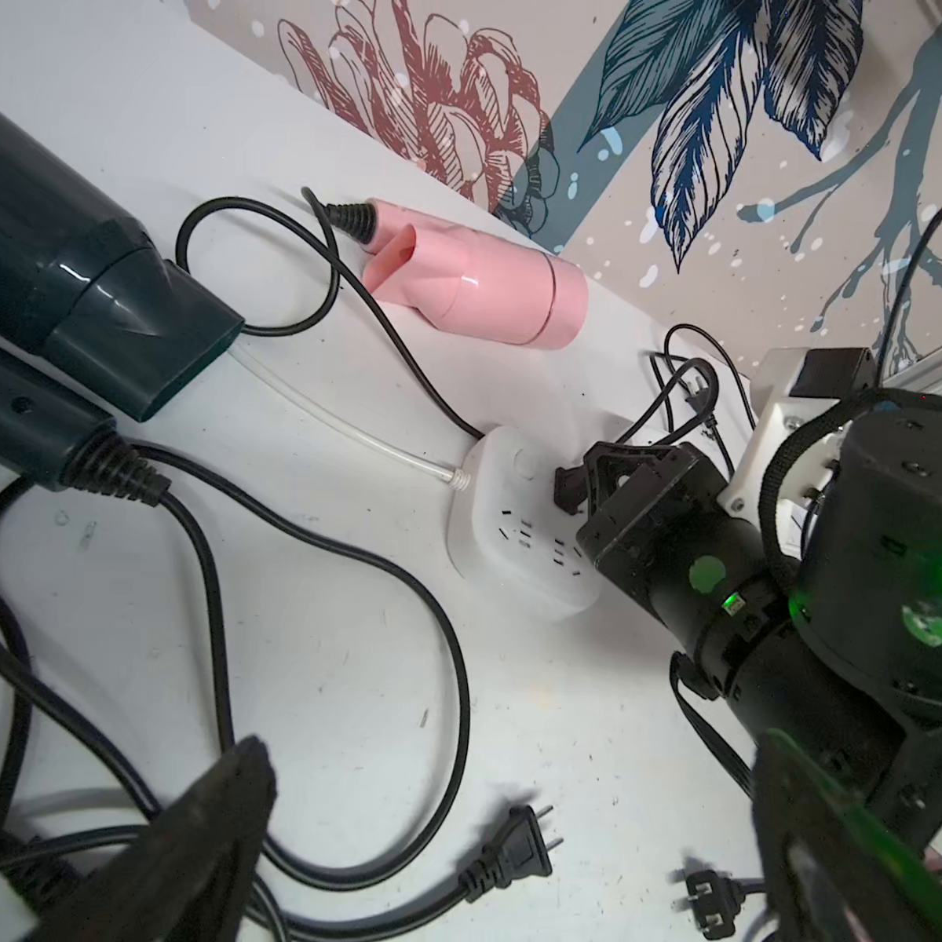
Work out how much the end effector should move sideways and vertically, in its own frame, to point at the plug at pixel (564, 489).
Right: 35 mm / down: 75 mm.

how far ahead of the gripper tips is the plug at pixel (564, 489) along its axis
223 mm.

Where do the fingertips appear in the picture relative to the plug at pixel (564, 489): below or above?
Below.

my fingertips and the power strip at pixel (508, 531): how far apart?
201 mm.

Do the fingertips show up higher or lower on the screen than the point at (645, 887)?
Higher.

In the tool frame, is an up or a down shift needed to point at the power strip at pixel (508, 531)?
Down.

